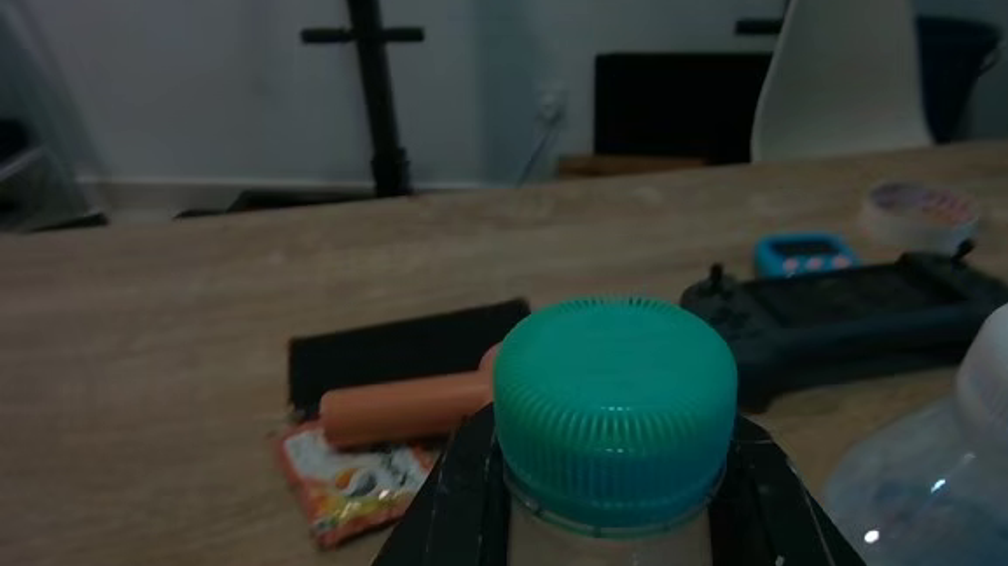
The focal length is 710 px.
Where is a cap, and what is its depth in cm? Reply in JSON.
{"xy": [612, 402], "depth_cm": 7.4}
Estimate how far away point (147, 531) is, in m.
0.335
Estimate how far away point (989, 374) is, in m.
0.114
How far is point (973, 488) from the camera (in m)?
0.122
